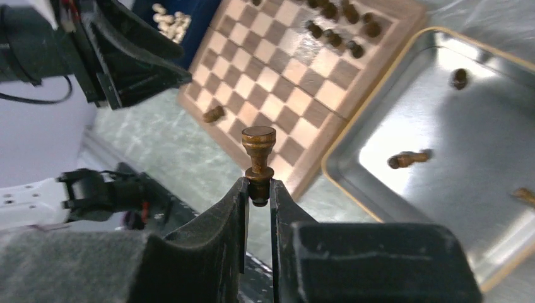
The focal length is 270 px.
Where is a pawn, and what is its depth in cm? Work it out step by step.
Location: (333, 37)
Endpoints: (325, 30), (339, 44)
Span in the image = sqrt((339 - 325)**2 + (44 - 30)**2) = 20 px
Actual span ~ 2.5 cm
Depth = focal length * actual span / span in the image = 270 * 2.5 / 20 = 33.8 cm
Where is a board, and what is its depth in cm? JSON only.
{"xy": [288, 83], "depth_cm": 37.0}
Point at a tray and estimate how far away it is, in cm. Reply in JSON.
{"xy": [470, 123], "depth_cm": 27.9}
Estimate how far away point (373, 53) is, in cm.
31.2
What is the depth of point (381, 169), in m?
0.32
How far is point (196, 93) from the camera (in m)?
0.47
